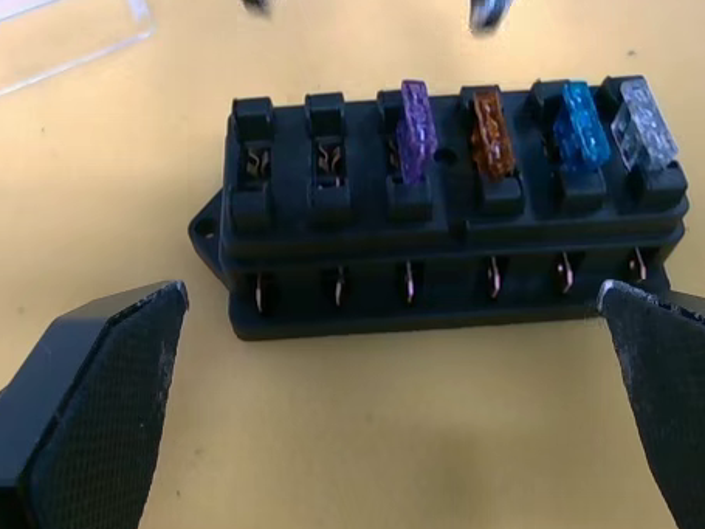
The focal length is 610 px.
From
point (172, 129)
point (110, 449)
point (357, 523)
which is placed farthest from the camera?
point (172, 129)

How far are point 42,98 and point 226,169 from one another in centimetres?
8.3

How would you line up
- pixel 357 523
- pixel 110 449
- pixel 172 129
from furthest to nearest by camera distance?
1. pixel 172 129
2. pixel 357 523
3. pixel 110 449

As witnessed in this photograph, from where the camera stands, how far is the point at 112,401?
72 millimetres

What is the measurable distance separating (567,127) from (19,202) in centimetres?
13.1

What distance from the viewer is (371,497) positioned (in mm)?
116

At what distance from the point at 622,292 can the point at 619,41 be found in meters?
0.110

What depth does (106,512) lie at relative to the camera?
71 millimetres

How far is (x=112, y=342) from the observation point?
72 millimetres

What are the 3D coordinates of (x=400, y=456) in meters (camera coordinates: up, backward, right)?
(-0.038, -0.120, 0.009)

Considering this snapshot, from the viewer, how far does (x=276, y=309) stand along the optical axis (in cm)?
12.8

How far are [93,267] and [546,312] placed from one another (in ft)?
0.339

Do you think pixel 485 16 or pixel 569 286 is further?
pixel 569 286

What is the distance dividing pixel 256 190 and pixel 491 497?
0.240 ft

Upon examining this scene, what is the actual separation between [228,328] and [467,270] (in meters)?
0.054

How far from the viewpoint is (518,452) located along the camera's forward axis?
11.9cm

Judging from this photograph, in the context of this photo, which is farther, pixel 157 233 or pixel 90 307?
pixel 157 233

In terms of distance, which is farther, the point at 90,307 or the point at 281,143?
the point at 281,143

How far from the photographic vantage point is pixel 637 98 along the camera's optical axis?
122mm

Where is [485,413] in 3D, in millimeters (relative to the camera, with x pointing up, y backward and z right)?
(-30, -124, 27)

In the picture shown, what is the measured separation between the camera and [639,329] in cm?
9.1

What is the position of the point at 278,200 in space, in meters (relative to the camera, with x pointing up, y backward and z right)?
(0.012, -0.118, -0.015)

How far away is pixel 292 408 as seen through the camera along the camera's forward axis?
126mm
